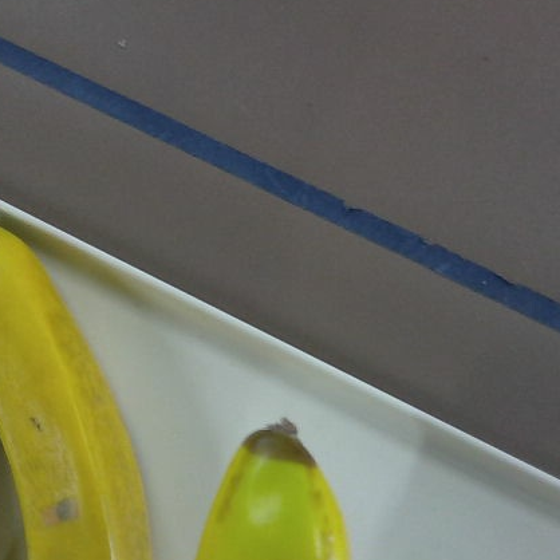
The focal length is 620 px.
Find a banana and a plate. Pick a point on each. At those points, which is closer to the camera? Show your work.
Banana: pixel (272, 556), depth ≈ 13.5 cm
Plate: pixel (468, 536), depth ≈ 21.4 cm
Compare the depths: 13.5 < 21.4
Closer: banana
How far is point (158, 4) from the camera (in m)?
0.249
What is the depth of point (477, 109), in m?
0.238
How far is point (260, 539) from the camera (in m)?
0.137
